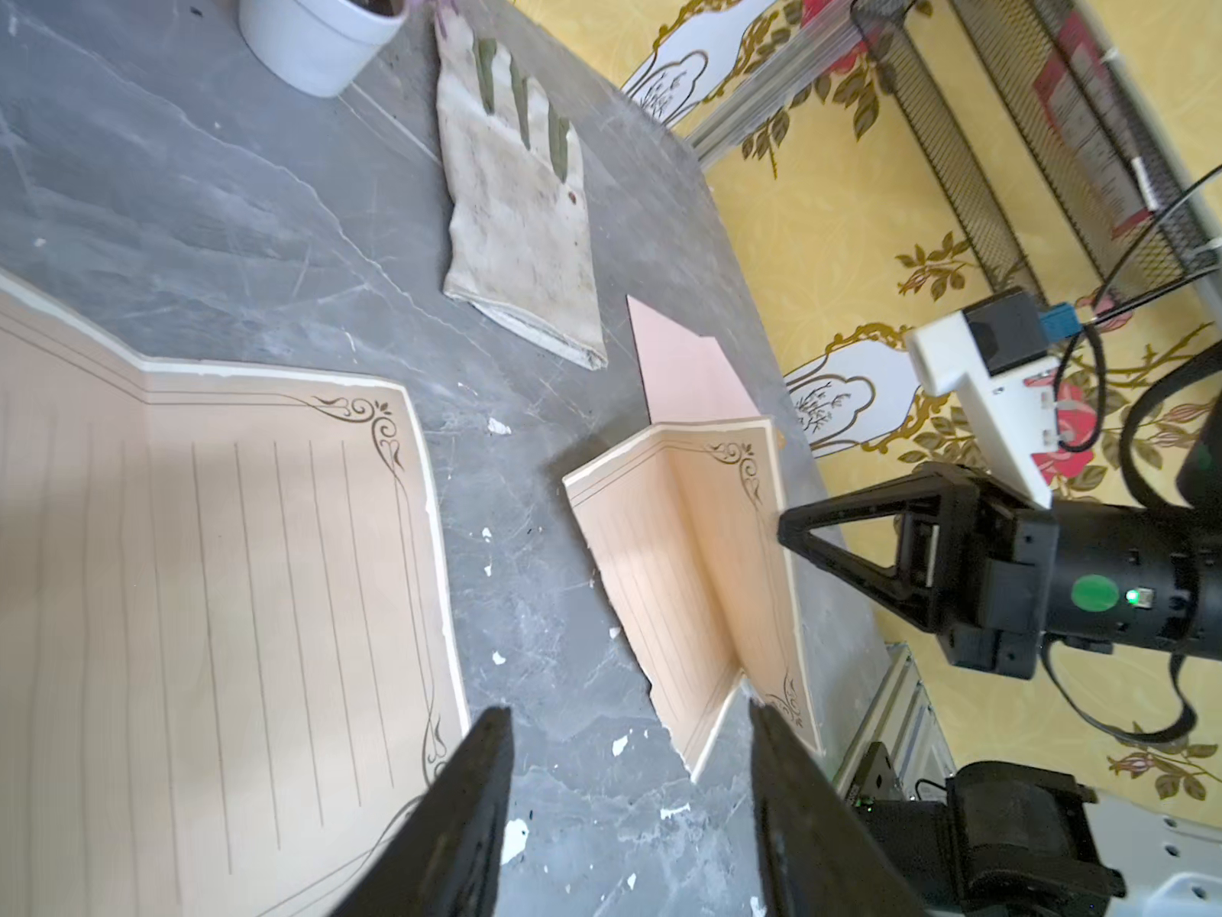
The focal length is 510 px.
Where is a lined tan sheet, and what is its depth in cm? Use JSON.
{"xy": [677, 498], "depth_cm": 31.8}
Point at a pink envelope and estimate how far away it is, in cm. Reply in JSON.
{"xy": [692, 383], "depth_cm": 47.5}
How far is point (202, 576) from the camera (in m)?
0.167
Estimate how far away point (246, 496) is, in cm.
18.4
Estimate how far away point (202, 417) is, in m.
0.183
